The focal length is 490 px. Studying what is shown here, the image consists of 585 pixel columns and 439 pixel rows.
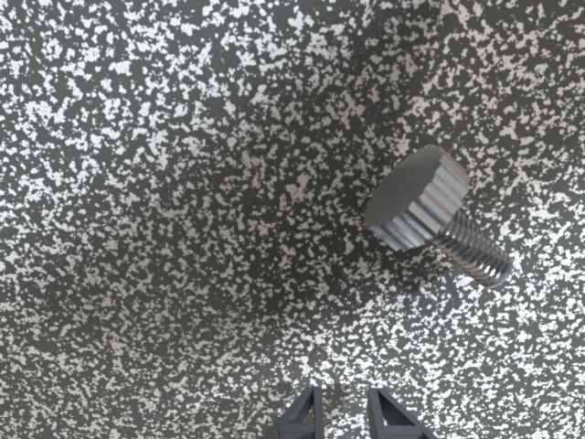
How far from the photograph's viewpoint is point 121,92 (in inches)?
3.58

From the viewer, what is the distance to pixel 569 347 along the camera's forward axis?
0.367 feet

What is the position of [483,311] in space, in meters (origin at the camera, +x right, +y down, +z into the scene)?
(0.043, 0.021, 0.108)

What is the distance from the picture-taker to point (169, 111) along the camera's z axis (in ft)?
0.30

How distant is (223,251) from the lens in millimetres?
104

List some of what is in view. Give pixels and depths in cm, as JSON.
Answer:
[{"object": "bolt", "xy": [430, 206], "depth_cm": 7.9}]

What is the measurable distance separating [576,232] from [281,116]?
65mm

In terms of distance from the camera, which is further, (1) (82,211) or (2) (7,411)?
(2) (7,411)

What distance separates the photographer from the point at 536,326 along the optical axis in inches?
4.32

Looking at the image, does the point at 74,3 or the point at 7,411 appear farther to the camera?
the point at 7,411

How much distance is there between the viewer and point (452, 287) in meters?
0.11

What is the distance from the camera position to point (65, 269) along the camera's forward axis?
0.347 ft

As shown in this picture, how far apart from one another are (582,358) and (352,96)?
0.08 m

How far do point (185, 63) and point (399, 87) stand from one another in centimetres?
4.0

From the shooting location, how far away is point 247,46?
0.287 ft

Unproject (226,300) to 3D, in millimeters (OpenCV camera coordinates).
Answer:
(-15, 18, 108)
